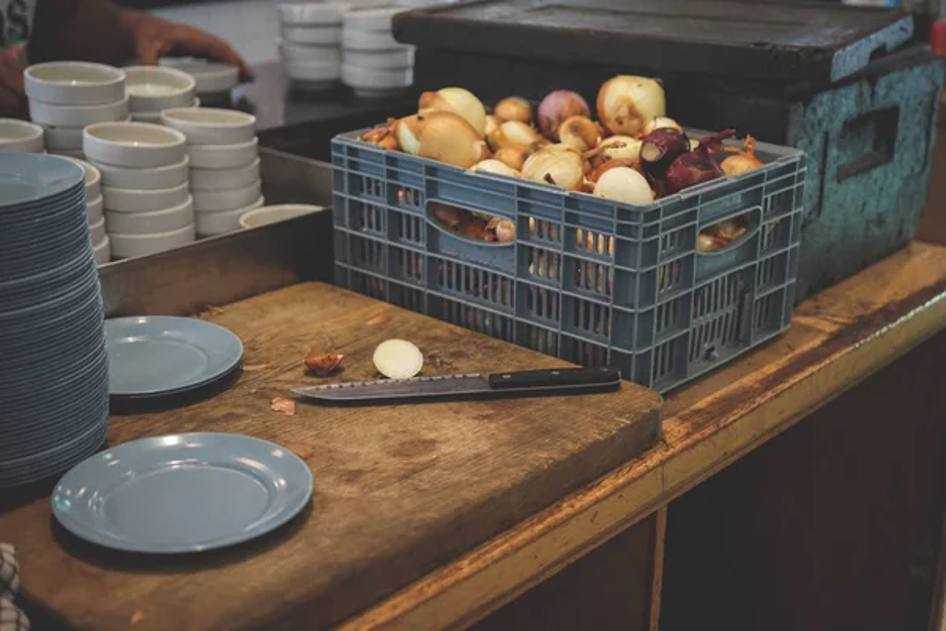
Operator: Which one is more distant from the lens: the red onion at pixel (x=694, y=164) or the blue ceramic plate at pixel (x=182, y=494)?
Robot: The red onion
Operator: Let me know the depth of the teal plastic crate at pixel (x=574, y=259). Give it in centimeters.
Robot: Roughly 169.1 cm
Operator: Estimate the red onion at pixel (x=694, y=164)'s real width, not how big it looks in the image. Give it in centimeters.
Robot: Roughly 7.0 cm
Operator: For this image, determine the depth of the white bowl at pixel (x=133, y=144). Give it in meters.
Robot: Roughly 1.873 m
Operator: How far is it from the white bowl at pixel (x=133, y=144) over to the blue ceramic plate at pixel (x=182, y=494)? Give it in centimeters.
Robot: Roughly 53.8 cm
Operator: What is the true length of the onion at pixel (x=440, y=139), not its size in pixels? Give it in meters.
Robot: Roughly 0.097 m
